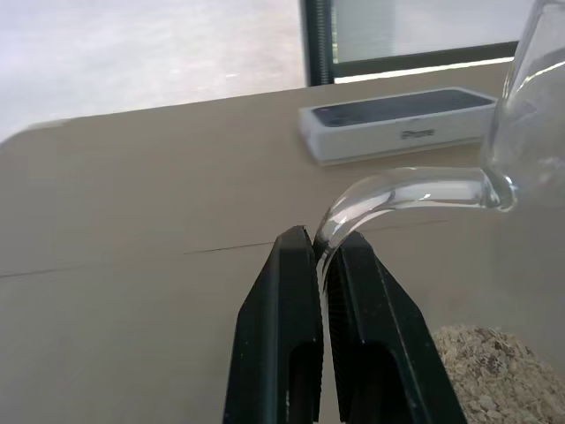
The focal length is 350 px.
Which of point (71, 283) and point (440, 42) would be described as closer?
point (71, 283)

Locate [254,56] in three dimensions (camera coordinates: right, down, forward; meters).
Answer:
(-0.057, -0.315, 0.700)

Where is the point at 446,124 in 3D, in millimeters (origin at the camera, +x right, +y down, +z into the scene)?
(139, -75, 294)

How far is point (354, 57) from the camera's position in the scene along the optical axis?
709mm

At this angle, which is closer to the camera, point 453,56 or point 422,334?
point 422,334

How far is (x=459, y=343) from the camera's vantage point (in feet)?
0.419

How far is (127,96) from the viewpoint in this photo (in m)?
0.703

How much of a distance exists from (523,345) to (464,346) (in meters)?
0.020

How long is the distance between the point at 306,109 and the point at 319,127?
62mm

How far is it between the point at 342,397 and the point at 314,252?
31 mm

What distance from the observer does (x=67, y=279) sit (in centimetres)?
21.2

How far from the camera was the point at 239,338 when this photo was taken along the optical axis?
63 mm

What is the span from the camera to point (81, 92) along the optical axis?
688 millimetres

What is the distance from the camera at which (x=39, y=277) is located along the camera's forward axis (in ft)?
0.713

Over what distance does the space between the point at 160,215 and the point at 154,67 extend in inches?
21.20

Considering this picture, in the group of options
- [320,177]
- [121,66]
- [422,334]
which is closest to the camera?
[422,334]

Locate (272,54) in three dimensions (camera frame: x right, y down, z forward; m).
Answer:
(-0.022, -0.322, 0.702)

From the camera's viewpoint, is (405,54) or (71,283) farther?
(405,54)

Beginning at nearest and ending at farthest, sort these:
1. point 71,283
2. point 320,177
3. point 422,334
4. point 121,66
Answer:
1. point 422,334
2. point 71,283
3. point 320,177
4. point 121,66

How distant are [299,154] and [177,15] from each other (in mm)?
500

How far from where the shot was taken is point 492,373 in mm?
118

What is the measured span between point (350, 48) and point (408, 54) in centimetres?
12.8

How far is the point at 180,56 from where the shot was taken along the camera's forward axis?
0.682 meters
